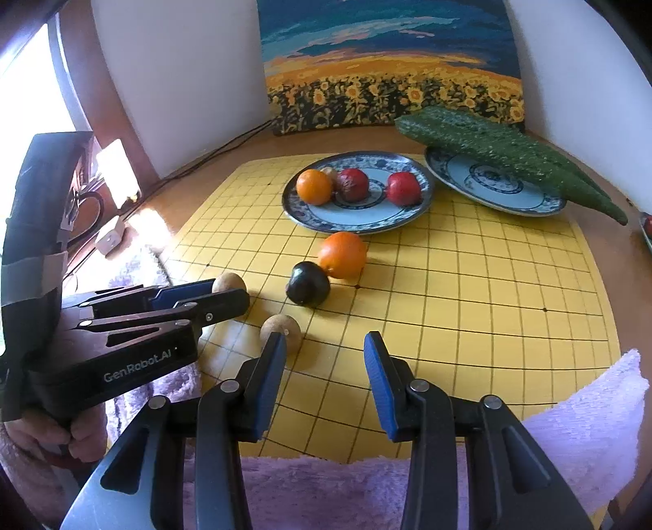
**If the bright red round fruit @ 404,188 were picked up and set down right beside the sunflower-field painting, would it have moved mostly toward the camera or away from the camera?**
Away from the camera.

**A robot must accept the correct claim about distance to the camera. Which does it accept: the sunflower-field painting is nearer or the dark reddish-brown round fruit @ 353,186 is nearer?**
The dark reddish-brown round fruit is nearer.

